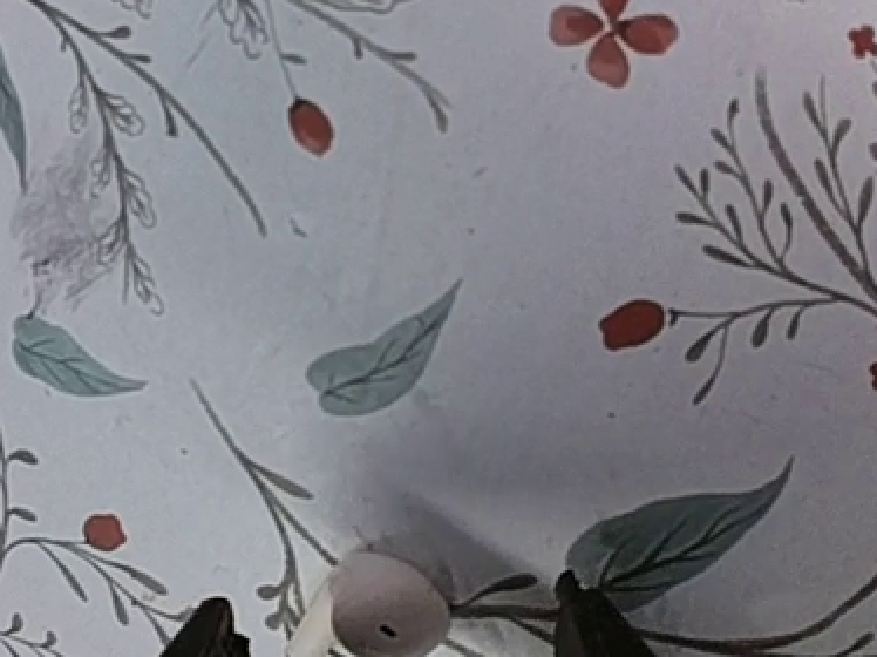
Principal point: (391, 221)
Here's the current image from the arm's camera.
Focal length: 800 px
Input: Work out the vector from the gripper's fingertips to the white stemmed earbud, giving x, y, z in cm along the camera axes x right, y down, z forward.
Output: (-0.4, 0.2, 0.9)
